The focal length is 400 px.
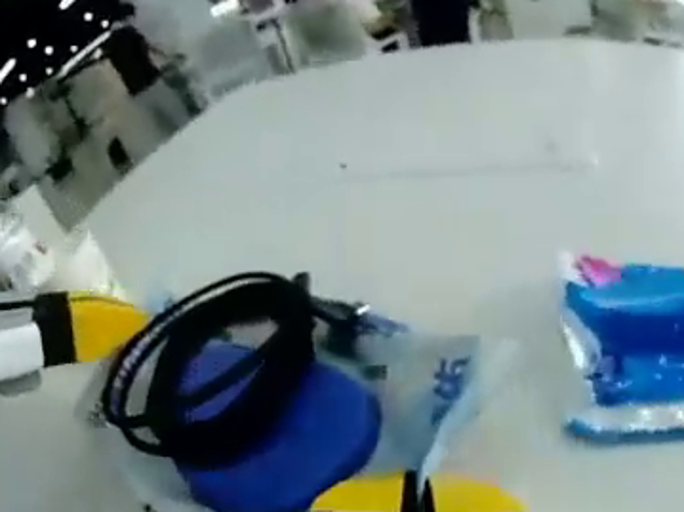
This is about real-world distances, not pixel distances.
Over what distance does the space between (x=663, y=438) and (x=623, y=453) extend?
0.02m

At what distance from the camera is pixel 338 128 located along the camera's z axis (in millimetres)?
494

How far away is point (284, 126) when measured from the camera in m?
0.57

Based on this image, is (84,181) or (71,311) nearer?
(71,311)

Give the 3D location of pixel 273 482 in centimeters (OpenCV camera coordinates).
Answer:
(-3.0, 8.7, 13.9)

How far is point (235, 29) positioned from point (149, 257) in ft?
8.78

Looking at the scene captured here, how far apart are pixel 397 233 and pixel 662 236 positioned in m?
0.18

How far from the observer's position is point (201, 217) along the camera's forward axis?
16.16 inches

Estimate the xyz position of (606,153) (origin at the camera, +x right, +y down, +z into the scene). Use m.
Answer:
(0.227, -0.098, 0.293)

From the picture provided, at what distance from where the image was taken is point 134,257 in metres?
0.40

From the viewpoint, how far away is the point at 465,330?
0.654ft

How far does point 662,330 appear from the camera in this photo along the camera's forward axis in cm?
13.3

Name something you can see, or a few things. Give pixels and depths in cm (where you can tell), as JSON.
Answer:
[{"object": "white table", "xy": [599, 153], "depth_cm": 29.7}, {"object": "clear plastic bag", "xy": [437, 391]}, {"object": "coiled black cable", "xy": [208, 347]}]

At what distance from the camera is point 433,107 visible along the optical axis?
46.8 cm

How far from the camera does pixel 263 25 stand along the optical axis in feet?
8.60

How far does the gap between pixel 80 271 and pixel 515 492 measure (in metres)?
0.31

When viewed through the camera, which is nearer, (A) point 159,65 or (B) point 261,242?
(B) point 261,242

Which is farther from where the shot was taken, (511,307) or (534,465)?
(511,307)
